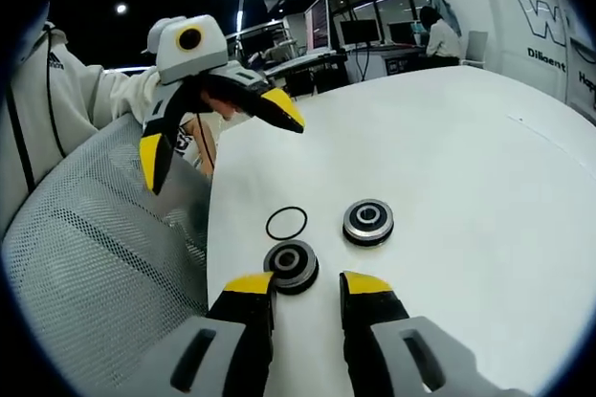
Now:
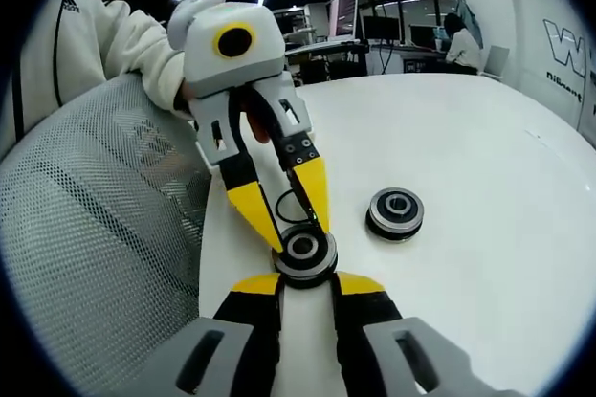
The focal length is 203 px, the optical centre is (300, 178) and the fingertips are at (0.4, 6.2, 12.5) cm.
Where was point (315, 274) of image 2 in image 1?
[298, 281]
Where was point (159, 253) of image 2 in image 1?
[171, 277]
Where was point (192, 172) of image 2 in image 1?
[191, 199]
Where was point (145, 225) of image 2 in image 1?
[156, 254]
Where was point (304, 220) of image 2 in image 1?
[290, 237]
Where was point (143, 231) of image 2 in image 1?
[155, 259]
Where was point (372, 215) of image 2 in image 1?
[346, 227]
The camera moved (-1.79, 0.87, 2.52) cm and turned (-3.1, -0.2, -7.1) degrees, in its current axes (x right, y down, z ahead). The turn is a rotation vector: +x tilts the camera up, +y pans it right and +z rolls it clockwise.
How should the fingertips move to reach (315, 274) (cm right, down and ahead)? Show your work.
Match in image 1: (298, 281)
Lens distortion: too large to triangulate
Depth ~ 10.9 cm
Right of the camera ~ 0.9 cm
Down from the camera ~ 5.6 cm
From the fingertips = (right, down, depth) - fingertips = (0.9, 5.6, 10.9) - (0.4, 6.2, 12.5) = (0.5, -0.6, -1.6) cm
Between the fingers? yes
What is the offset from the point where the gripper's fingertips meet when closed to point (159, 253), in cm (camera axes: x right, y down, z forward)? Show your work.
Match in image 1: (171, 277)
Lens distortion: too large to triangulate
Depth ~ 14.2 cm
Right of the camera ~ -12.8 cm
Down from the camera ~ 6.7 cm
From the fingertips = (right, down, depth) - fingertips = (-12.8, 6.7, 14.2) - (0.4, 6.2, 12.5) = (-13.2, 0.5, 1.7) cm
Between the fingers? no
